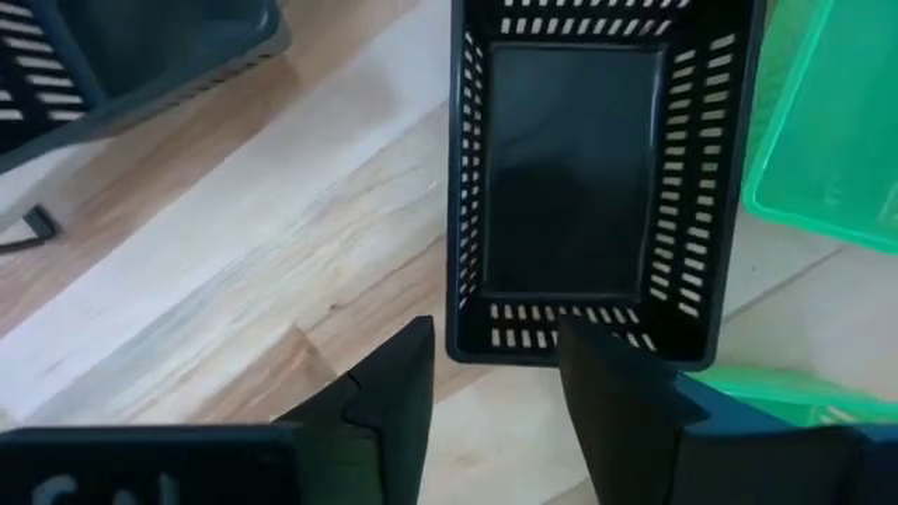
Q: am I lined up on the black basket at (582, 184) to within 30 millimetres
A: No.
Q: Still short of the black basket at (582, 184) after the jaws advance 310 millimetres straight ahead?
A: No.
